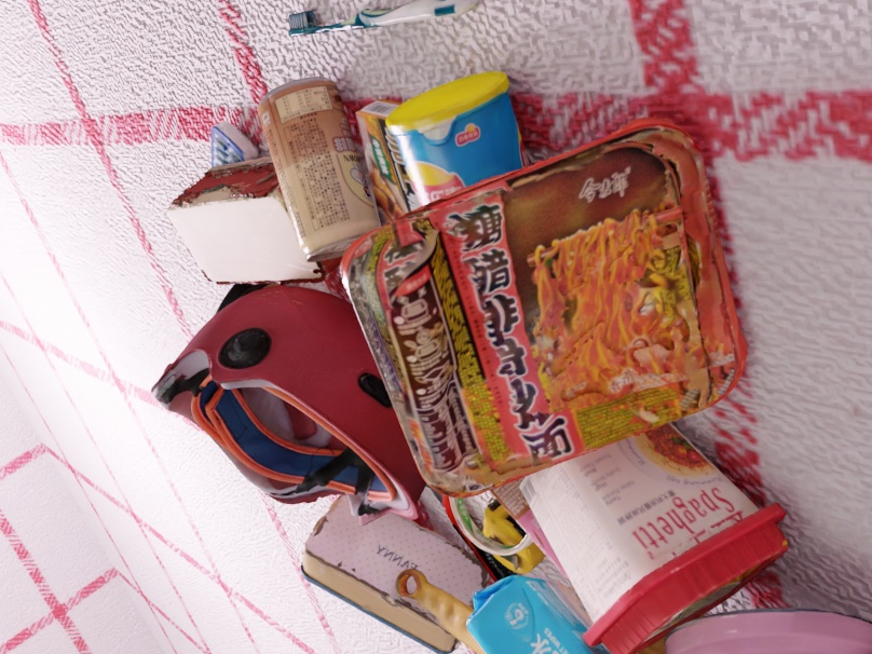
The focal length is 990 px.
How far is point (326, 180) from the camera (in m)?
0.657
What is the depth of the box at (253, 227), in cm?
79.2
